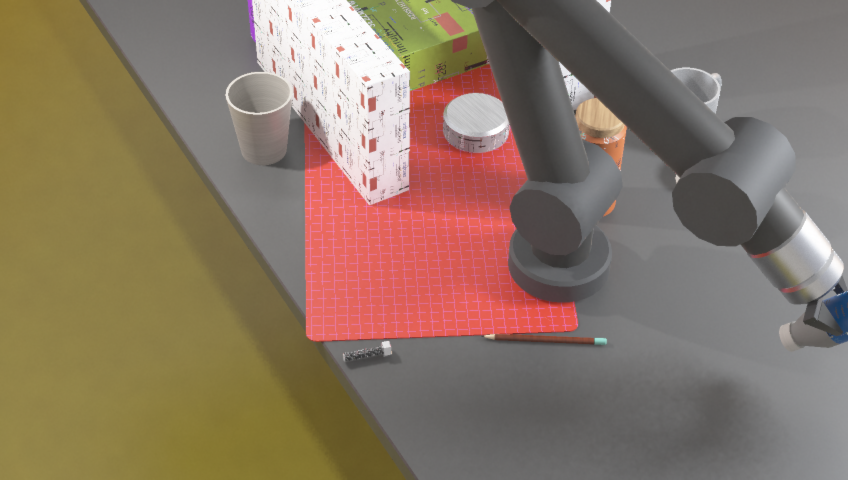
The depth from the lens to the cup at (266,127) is 180 cm.
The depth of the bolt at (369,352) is 162 cm.
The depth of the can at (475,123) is 186 cm.
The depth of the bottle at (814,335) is 153 cm.
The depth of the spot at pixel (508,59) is 152 cm.
